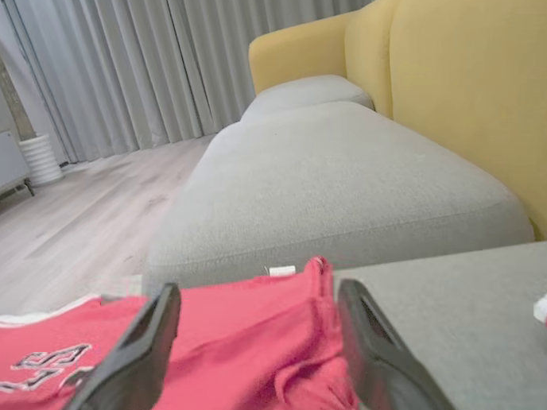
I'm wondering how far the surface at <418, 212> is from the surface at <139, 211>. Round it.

roughly 1.6 metres

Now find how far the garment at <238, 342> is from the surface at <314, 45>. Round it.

roughly 2.6 metres

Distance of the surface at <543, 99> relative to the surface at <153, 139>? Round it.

roughly 3.6 metres

